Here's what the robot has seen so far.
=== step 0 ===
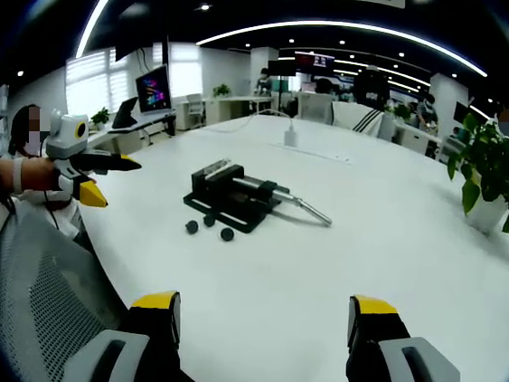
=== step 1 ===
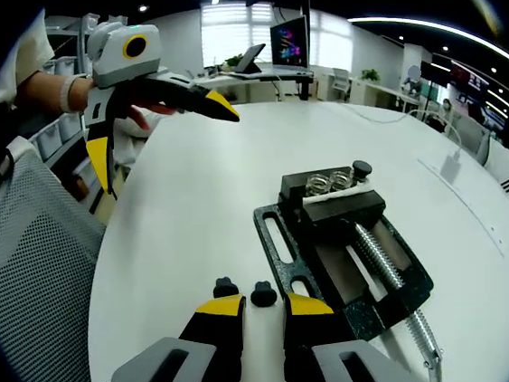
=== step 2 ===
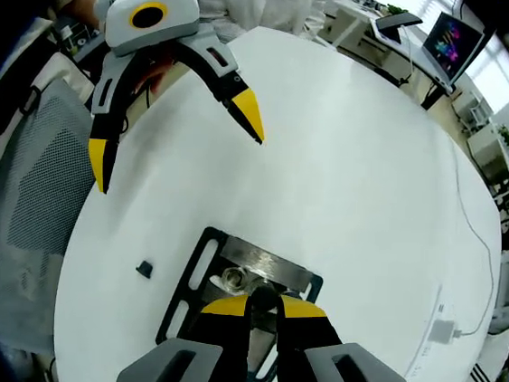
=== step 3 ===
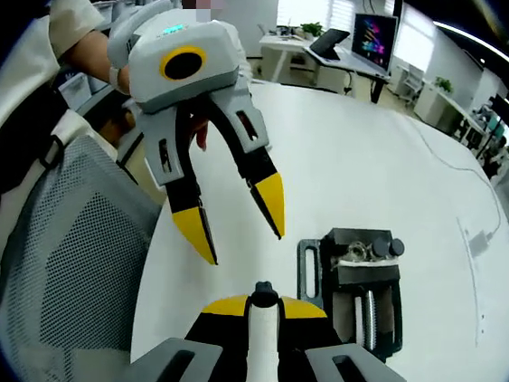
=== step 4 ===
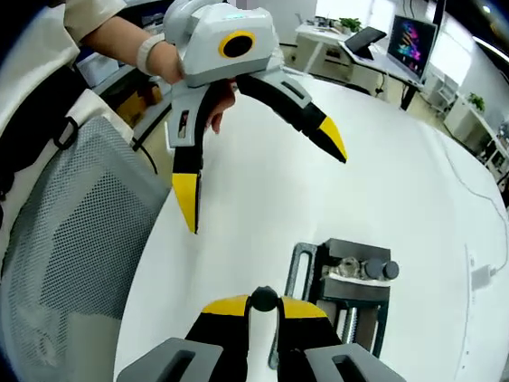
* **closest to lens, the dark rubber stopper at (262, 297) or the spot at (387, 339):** The dark rubber stopper at (262, 297).
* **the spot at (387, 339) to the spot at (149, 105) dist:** 7 feet.
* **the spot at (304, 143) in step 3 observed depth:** 1 foot.
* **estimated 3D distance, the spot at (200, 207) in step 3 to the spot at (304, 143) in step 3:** 1 foot.
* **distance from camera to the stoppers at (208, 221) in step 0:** 1 foot.
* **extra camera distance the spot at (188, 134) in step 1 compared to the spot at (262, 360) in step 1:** 1 foot.
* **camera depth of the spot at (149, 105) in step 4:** 5 feet.
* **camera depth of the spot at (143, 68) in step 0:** 10 feet.
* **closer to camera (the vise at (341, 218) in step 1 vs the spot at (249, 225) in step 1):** The vise at (341, 218) in step 1.
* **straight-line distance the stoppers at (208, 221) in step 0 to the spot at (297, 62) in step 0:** 10 feet.
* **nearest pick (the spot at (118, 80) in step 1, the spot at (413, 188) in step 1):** The spot at (118, 80) in step 1.
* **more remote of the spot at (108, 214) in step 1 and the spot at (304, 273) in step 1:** The spot at (108, 214) in step 1.
